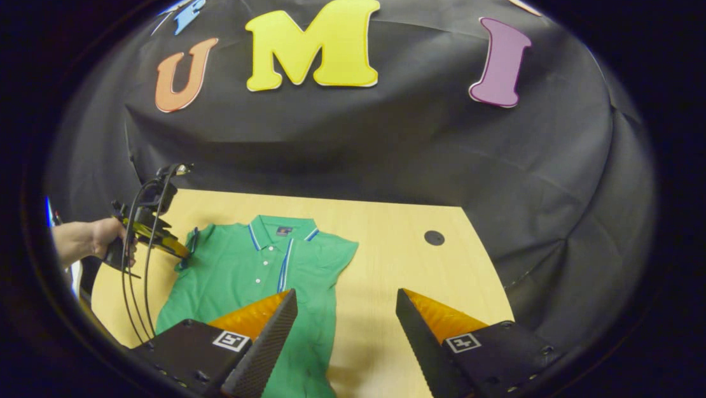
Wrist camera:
far object the point at column 497, row 162 vs the point at column 390, row 341 ... the point at column 497, row 162
z offset the point at column 486, row 222 from the point at column 212, row 311 ... 12.0 inches
depth of the point at column 392, row 106 ... 16.6 inches
the point at column 211, row 137 distance from lens ... 19.7 inches
the point at column 382, row 94 depth from viewpoint ... 15.9 inches
